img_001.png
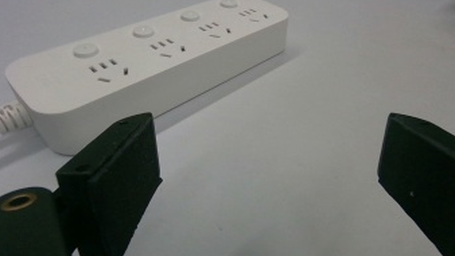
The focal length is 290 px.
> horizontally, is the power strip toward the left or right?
Left
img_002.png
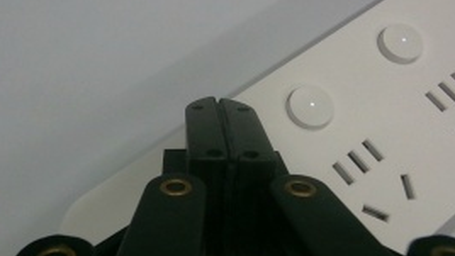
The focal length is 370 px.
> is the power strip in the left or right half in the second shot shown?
Right
